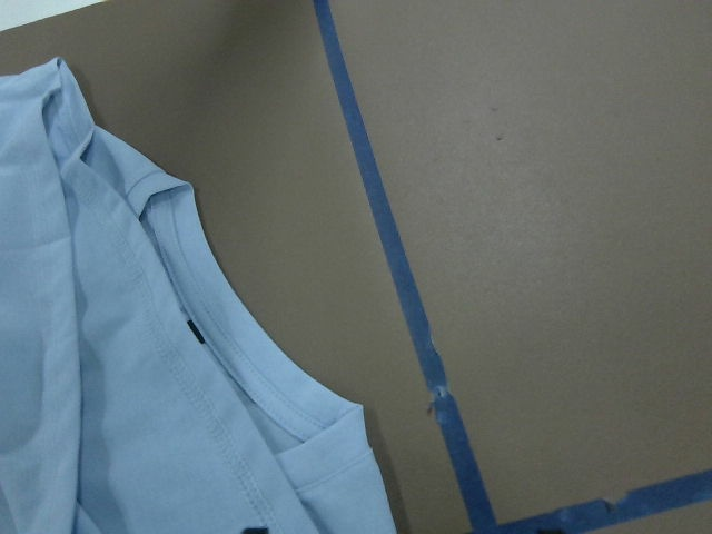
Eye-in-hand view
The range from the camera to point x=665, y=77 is 11.4 in.
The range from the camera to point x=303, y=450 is 8.8 in.
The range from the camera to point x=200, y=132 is 12.5 in.
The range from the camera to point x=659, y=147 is 10.7 in.
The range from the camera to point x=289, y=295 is 10.3 in.
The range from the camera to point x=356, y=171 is 11.4 in.
